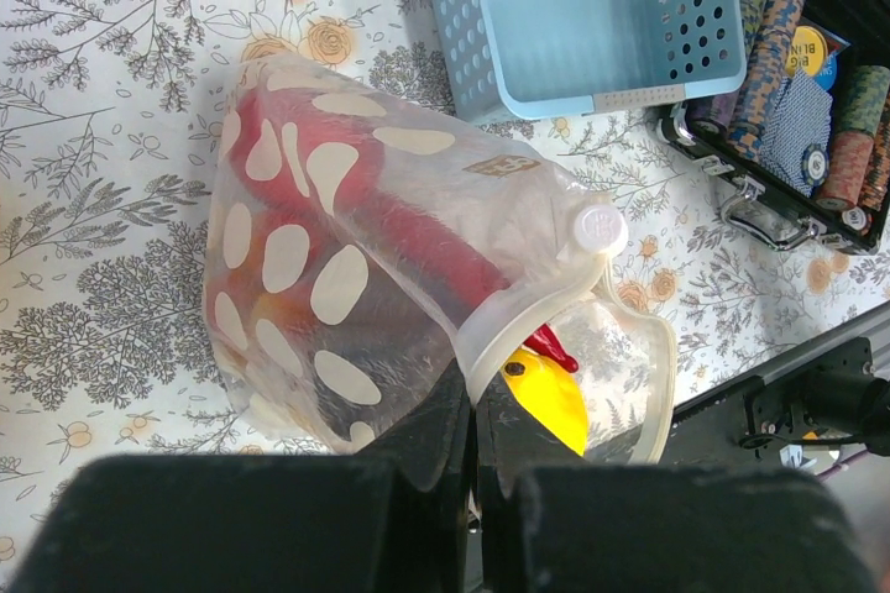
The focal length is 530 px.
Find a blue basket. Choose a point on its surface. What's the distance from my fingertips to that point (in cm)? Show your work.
Where the fingertips would meet: pixel (473, 369), depth ≈ 14.9 cm
Blue basket: pixel (549, 58), depth ≈ 41.1 cm
Forward = object depth − fingertip depth = 41.1 − 14.9 = 26.2 cm
Right of the fingertips ≈ 5.5 cm
Down from the fingertips ≈ -20.8 cm
Straight-line distance = √(forward² + right² + down²) = √(26.2² + 5.5² + (-20.8)²) = 33.9 cm
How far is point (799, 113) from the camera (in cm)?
49.4
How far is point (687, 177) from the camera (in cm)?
48.1
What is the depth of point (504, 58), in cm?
39.5
